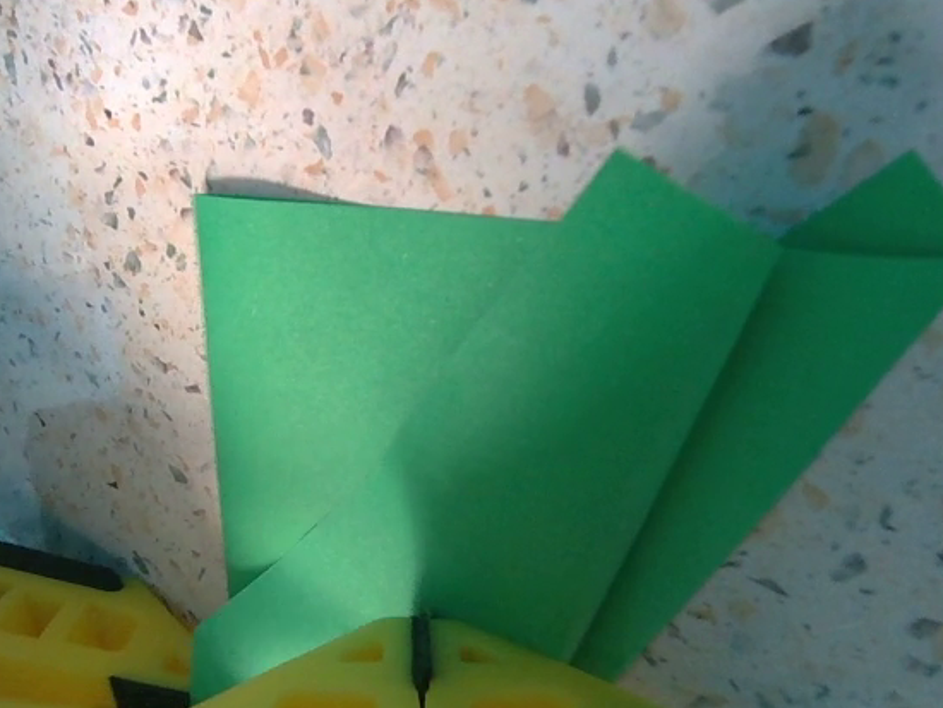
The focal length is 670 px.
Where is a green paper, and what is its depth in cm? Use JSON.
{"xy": [503, 510], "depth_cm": 7.8}
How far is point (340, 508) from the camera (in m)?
0.093
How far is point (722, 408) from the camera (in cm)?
6.3
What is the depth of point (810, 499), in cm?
6.3
